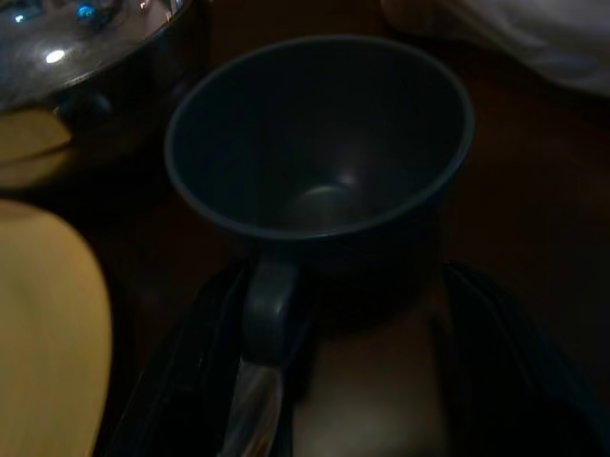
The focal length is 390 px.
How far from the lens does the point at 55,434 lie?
126 millimetres

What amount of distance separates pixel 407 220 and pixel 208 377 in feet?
0.197

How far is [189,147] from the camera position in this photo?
0.128m

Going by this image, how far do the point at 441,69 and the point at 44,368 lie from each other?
17.6 centimetres

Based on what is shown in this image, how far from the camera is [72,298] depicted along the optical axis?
15.1 centimetres

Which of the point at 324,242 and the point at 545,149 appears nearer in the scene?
the point at 324,242

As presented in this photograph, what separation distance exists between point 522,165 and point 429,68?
0.316 ft

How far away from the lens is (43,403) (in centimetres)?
13.6

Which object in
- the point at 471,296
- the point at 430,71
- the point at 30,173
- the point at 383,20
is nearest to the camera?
the point at 471,296

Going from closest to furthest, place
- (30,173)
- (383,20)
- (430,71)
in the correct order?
(430,71), (30,173), (383,20)

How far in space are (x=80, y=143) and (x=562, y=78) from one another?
0.782 feet

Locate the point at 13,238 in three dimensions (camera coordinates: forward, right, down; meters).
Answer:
(0.172, -0.130, 0.007)

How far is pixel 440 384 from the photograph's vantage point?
13.4 centimetres

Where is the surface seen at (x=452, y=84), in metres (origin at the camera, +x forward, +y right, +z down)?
(0.117, 0.045, -0.042)

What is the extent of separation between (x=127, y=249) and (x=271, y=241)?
0.121 meters

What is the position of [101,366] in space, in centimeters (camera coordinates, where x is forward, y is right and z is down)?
(13.0, -6.9, 4.8)

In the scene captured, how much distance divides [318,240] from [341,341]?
0.067 m

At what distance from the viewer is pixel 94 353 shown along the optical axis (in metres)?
0.134

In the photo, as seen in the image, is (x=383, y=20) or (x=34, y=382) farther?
(x=383, y=20)

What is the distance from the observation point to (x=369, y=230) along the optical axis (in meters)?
0.094

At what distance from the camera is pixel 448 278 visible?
104mm

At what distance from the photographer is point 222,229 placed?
0.101m

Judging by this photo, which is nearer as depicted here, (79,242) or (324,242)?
(324,242)
